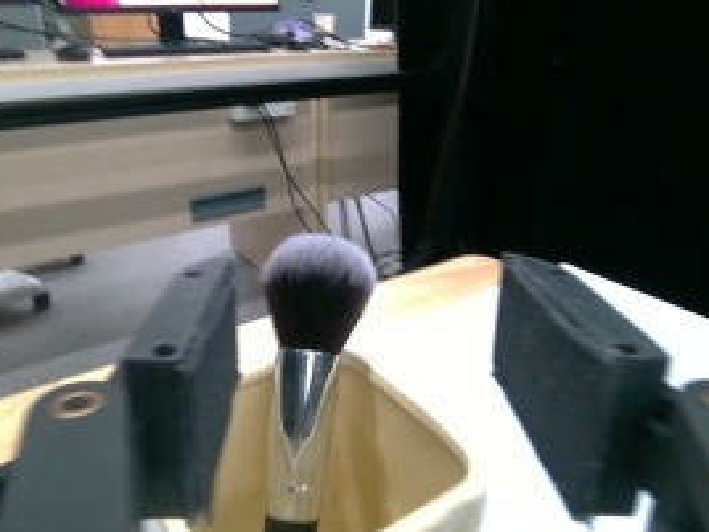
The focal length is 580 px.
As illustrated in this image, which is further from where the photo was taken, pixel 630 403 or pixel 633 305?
pixel 633 305

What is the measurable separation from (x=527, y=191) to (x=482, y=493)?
4.669ft

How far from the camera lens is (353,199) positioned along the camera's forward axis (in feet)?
5.941

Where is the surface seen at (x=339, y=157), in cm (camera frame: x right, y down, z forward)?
(-4.5, -30.4, 161.6)

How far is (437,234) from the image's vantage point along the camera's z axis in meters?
1.484

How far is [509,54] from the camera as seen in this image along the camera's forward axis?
1342 mm

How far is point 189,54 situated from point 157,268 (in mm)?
863

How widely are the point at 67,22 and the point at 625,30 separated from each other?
4.820 feet

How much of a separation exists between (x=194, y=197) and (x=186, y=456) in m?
1.415

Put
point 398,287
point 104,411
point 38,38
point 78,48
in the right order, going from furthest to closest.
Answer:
1. point 38,38
2. point 78,48
3. point 398,287
4. point 104,411

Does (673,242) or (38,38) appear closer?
(673,242)

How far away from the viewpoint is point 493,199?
1.499m

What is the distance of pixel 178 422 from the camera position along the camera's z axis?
0.244 ft

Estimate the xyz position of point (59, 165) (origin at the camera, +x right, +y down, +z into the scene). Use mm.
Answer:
(-645, -220, 1205)

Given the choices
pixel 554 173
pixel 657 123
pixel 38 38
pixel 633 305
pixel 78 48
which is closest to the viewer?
pixel 633 305

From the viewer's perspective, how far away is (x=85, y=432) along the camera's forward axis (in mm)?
62

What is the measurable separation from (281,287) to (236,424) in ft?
0.170

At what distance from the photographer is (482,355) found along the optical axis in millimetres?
397

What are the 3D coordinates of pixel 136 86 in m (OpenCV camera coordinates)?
(-0.393, -0.323, 1.002)

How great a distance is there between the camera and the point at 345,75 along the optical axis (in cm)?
119.1

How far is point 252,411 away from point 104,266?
203.5 centimetres

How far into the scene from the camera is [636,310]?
0.462 metres

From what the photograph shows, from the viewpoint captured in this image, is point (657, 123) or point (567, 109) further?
point (567, 109)
